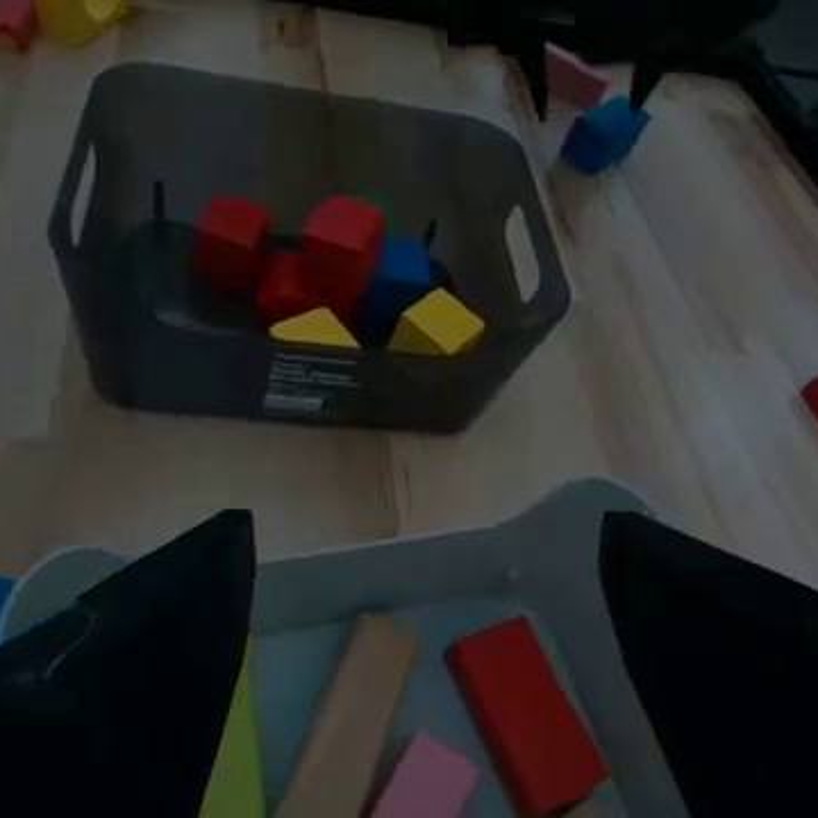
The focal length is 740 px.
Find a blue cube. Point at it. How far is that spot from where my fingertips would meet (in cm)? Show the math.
Where the fingertips would meet: at (434, 536), depth ~ 10.9 cm
Blue cube: at (607, 132), depth ~ 48.6 cm
Ahead = object depth - fingertip depth = 48.6 - 10.9 = 37.7 cm
Right of the fingertips ~ 15.2 cm
Down from the fingertips ~ -20.3 cm
Straight-line distance = sqrt(ahead**2 + right**2 + down**2) = sqrt(37.7**2 + 15.2**2 + (-20.3)**2) = 45.4 cm
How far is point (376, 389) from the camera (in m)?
0.301
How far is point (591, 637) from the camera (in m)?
0.253
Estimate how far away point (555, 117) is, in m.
0.541
